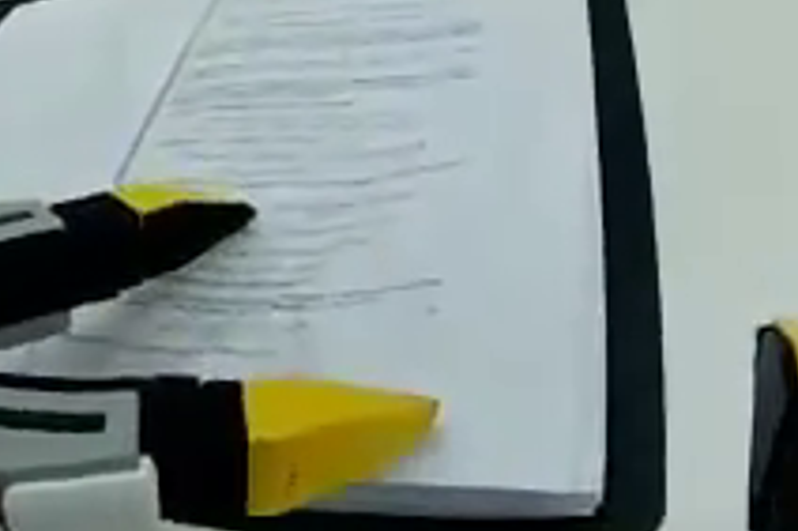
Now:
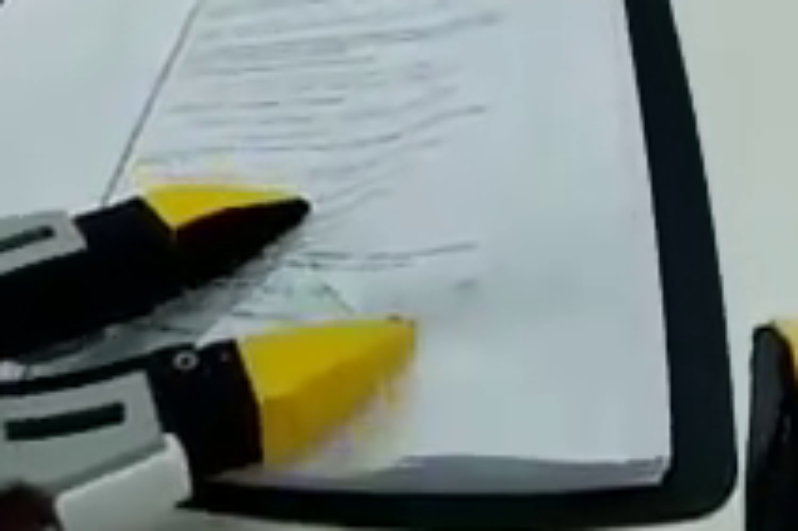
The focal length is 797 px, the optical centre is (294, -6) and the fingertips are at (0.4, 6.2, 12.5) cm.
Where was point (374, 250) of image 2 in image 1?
[346, 288]
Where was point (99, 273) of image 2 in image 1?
[75, 258]
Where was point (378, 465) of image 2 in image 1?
[341, 488]
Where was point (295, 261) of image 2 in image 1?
[274, 300]
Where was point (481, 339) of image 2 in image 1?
[442, 376]
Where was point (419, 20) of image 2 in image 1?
[399, 69]
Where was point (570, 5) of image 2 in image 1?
[542, 64]
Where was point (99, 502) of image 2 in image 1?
[75, 504]
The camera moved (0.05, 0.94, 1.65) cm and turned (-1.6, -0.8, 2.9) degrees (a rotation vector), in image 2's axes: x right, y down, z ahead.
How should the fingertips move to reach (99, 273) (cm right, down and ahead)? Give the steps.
Match in image 1: (75, 258)
Lens distortion: too large to triangulate
Estimated depth ~ 20.3 cm
Right of the camera ~ -5.3 cm
Down from the camera ~ 7.6 cm
Offset = (right, down, depth) - fingertips = (-5.3, 7.6, 20.3) - (0.4, 6.2, 12.5) = (-5.7, 1.4, 7.8) cm
Would closing now pinch that exact spot? no
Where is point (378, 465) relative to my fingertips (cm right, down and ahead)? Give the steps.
Match in image 1: (341, 488)
Lens distortion: too large to triangulate
Estimated depth ~ 15.8 cm
Right of the camera ~ 1.9 cm
Down from the camera ~ 10.7 cm
Offset = (right, down, depth) - fingertips = (1.9, 10.7, 15.8) - (0.4, 6.2, 12.5) = (1.5, 4.5, 3.3) cm
Would closing now pinch that exact spot? no
